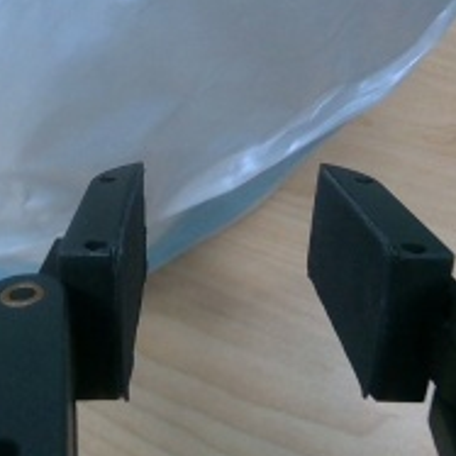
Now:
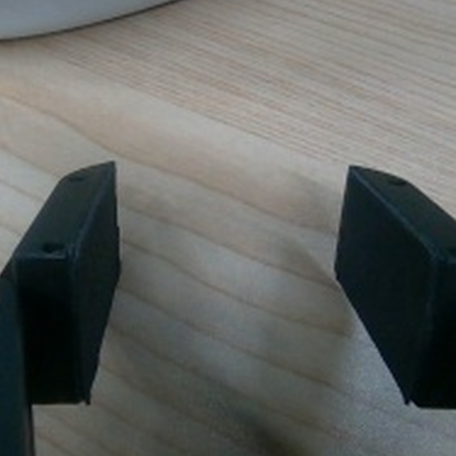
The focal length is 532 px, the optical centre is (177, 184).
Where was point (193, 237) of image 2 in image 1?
[198, 414]
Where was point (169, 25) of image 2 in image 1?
[181, 265]
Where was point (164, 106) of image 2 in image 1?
[179, 325]
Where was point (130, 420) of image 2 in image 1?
out of view
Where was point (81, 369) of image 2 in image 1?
on the gripper
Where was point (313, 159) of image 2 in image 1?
[266, 359]
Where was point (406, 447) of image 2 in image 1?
out of view
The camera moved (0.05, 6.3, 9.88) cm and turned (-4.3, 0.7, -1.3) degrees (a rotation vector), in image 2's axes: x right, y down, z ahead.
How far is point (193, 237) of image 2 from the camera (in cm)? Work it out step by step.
Same point in image 1: (198, 414)
Lens distortion: small
With the camera's turn undone = (198, 414) rotated by (4.3, -0.7, 1.3) degrees = (186, 368)
Shift in y = 368 - 237 = 131 px
Pixels from centre = 368 - 184 = 184 px
Depth = (focal length * move down - pixels from centre * move ahead) / shift = (532 * 6.3 - 184 * 9.88) / 131 = (3351.6 - 1817.92) / 131 = 1533.68 / 131 = 11.7 cm
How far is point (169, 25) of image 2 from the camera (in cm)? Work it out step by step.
Same point in image 1: (181, 265)
Lens distortion: small
With the camera's turn undone = (181, 265) rotated by (4.3, -0.7, 1.3) degrees = (173, 225)
Shift in y = 225 - 25 = 200 px
Pixels from centre = 225 - 184 = 41 px
Depth = (focal length * move down - pixels from centre * move ahead) / shift = (532 * 6.3 - 41 * 9.88) / 200 = (3351.6 - 405.08) / 200 = 2946.52 / 200 = 14.7 cm
